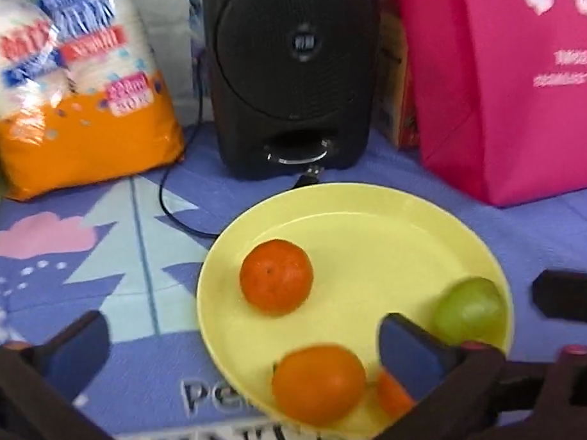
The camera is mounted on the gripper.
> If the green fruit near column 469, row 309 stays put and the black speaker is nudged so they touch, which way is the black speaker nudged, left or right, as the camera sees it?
right
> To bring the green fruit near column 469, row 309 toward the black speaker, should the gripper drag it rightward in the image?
no
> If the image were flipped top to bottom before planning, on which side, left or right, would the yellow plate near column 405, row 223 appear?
right
